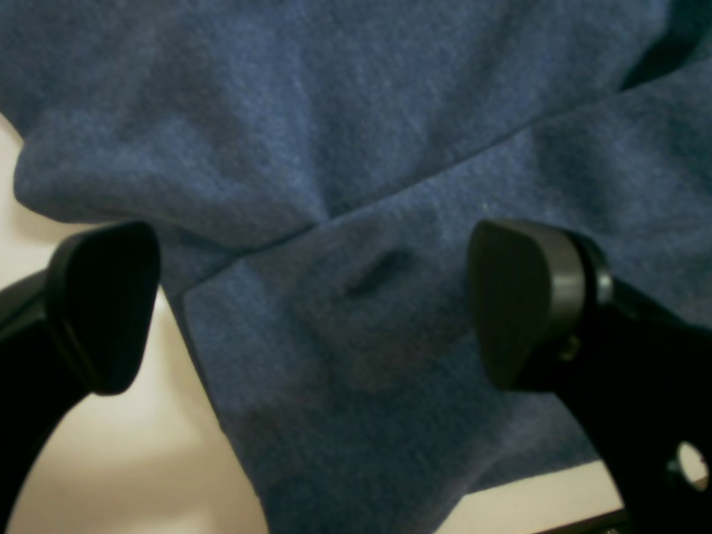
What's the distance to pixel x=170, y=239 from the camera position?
164 mm

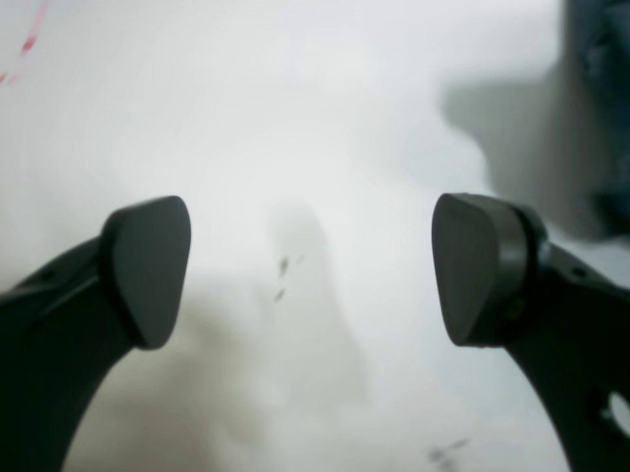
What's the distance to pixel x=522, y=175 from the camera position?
206 mm

